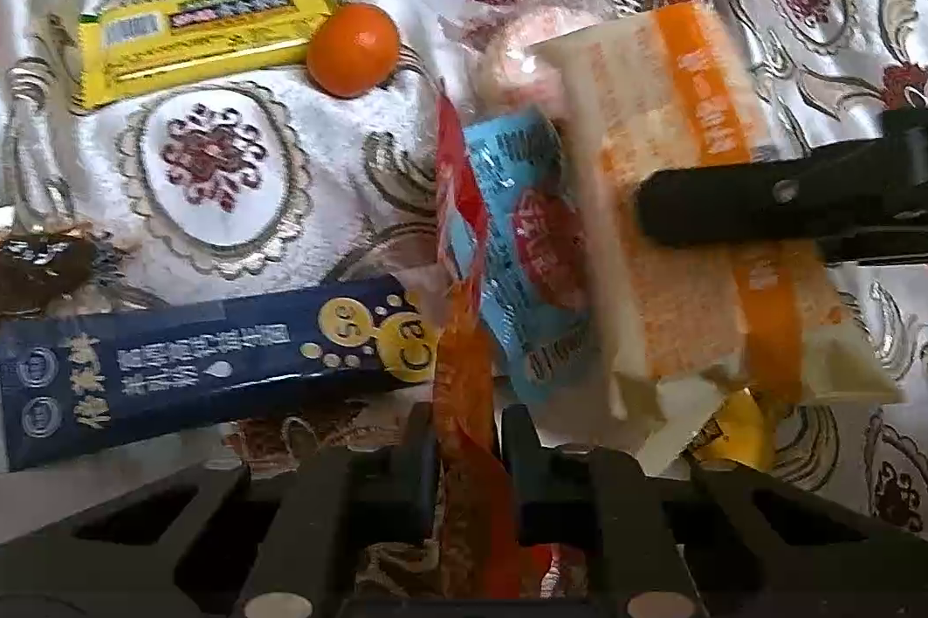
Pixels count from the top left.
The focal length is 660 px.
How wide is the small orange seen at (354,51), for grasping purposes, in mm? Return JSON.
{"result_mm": 36}

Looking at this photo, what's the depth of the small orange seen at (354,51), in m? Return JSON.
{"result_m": 0.217}

